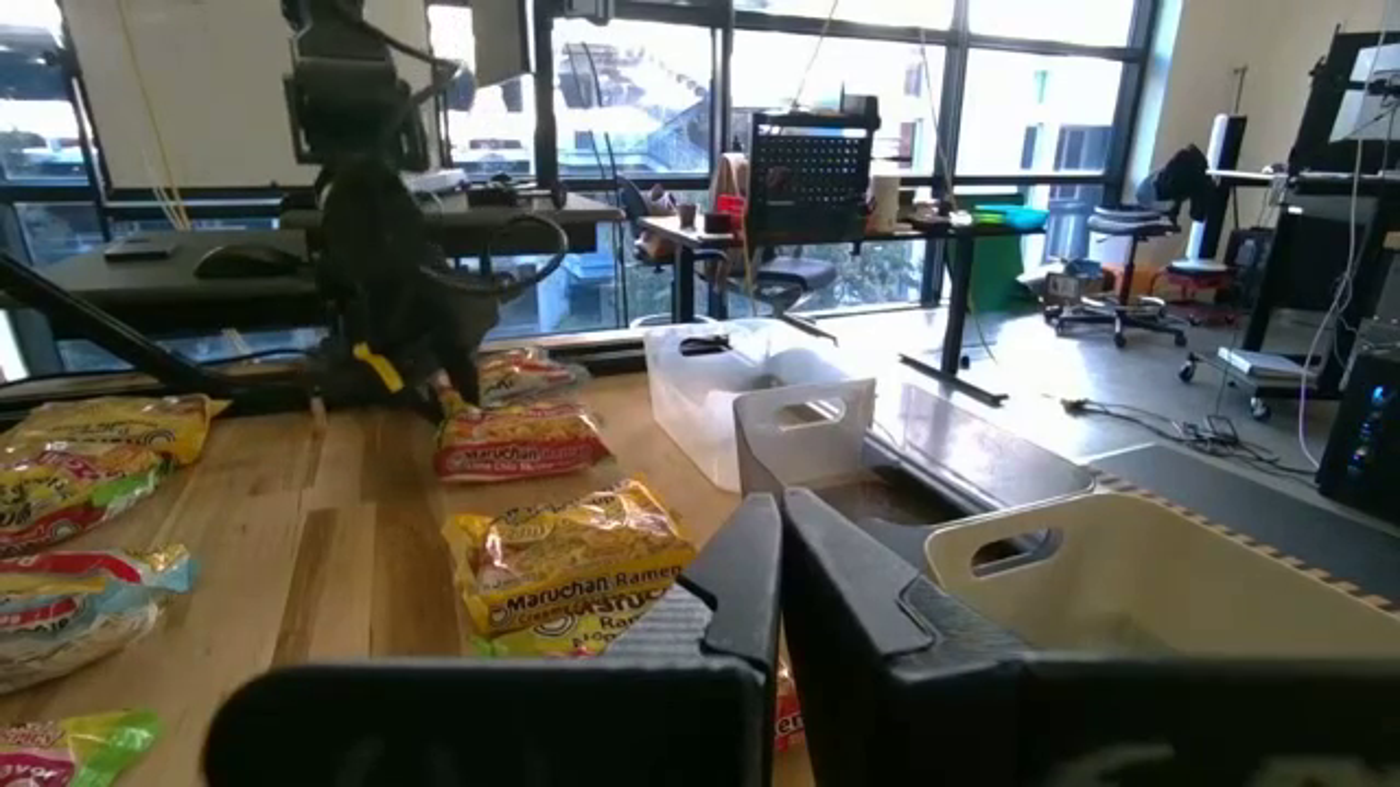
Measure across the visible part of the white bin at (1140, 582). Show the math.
Physical size: about 15.5 cm
Opposite edges: (929, 566), (1321, 580)
Apparent size = sqrt((1321 - 929)^2 + (580 - 566)^2) = 392 px
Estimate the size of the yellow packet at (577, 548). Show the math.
Physical size: about 12.0 cm
Opposite edges: (458, 580), (672, 524)
Apparent size = sqrt((672 - 458)^2 + (580 - 524)^2) = 221 px
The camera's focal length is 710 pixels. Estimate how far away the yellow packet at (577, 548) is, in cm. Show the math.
Distance from the camera = focal length * physical size / apparent size = 710 * 12.0 / 221 = 38.6 cm
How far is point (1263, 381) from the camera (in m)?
3.253
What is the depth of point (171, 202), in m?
2.489
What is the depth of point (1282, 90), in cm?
398.4
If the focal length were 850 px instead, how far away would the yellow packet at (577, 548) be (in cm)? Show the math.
Distance from the camera = focal length * physical size / apparent size = 850 * 12.0 / 221 = 46.2 cm
